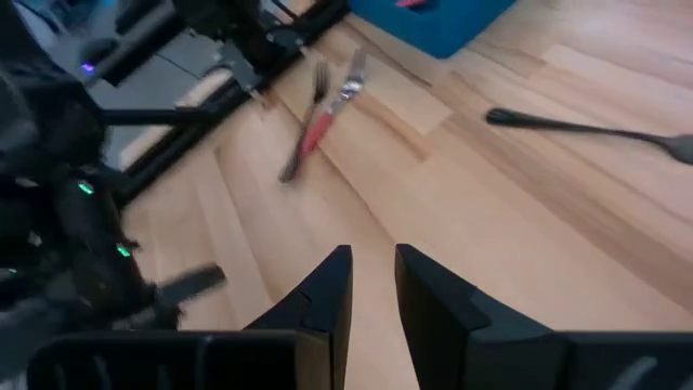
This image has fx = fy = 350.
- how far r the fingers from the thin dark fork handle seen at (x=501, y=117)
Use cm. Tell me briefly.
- Around 28.6 centimetres, I'd say.
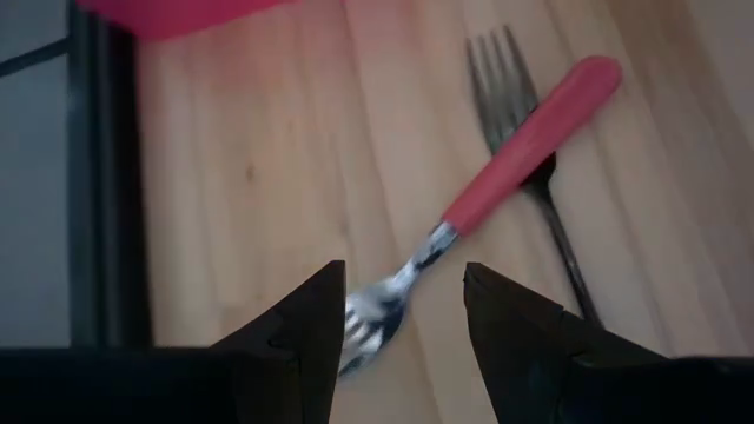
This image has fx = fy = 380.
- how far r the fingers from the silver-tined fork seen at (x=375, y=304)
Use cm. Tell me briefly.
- Around 6.1 centimetres, I'd say.
